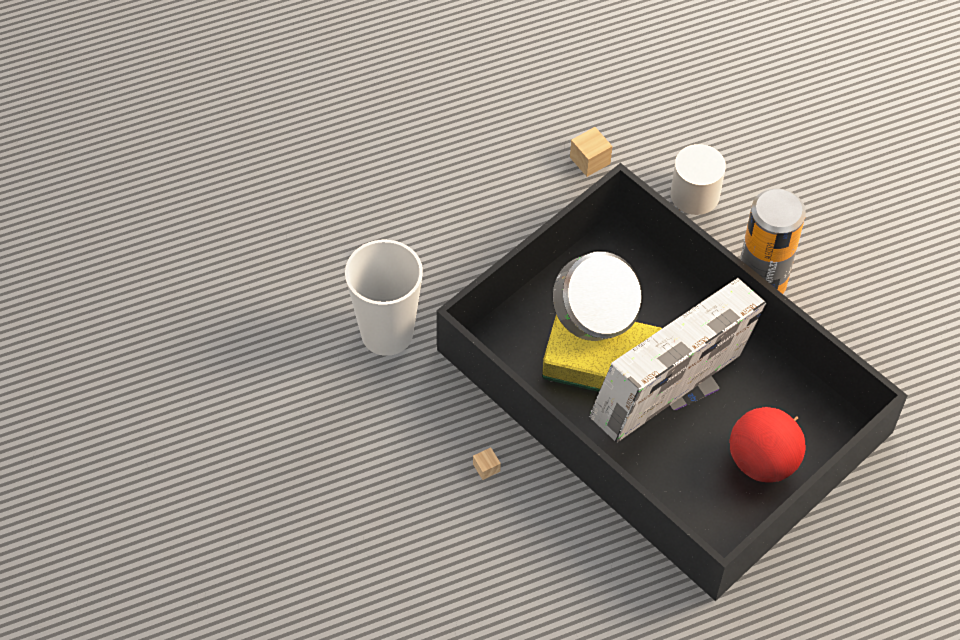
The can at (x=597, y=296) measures 0.1 metres across.
